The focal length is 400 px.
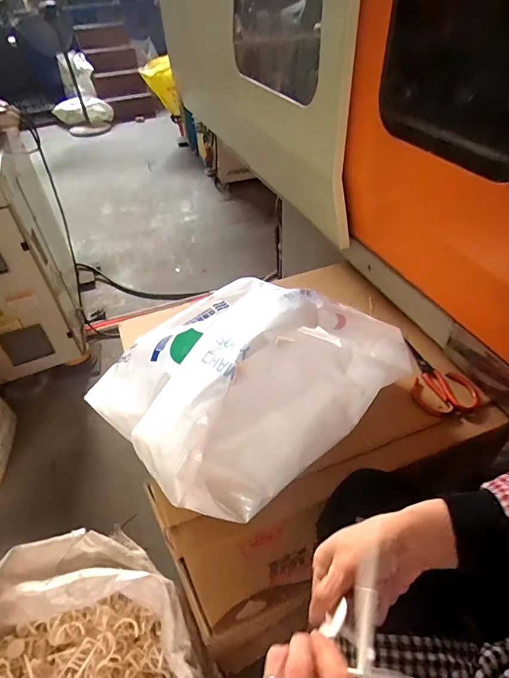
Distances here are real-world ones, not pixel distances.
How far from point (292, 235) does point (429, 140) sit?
616 mm

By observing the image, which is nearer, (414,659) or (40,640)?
(414,659)

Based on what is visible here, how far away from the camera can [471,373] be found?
838 millimetres

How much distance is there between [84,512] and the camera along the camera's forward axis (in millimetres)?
1645

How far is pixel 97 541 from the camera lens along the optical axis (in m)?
0.953

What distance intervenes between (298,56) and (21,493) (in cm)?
167.9

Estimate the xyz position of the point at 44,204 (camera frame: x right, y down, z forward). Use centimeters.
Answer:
(-82.5, -53.2, 159.4)

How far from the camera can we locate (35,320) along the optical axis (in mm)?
1551

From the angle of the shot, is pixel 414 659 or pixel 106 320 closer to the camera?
pixel 414 659

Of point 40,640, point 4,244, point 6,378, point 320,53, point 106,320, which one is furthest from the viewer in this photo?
point 106,320

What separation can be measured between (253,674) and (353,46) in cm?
139.7

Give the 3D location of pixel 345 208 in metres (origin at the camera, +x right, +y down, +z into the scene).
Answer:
(0.216, -0.308, 0.956)

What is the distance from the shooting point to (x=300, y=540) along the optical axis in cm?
66.0

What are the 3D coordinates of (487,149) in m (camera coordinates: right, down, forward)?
(0.592, -0.482, 1.026)

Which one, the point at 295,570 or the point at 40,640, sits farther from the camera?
the point at 40,640

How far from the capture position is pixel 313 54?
0.697m

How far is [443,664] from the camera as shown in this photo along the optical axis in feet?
1.281

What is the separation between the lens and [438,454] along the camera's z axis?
0.624m

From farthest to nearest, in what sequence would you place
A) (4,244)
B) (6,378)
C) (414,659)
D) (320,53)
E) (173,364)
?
(6,378) > (4,244) > (320,53) > (173,364) > (414,659)

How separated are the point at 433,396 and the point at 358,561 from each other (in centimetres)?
49.3

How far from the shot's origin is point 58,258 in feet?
5.720

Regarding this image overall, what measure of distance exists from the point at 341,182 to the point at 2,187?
89.9cm

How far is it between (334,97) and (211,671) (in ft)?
3.936
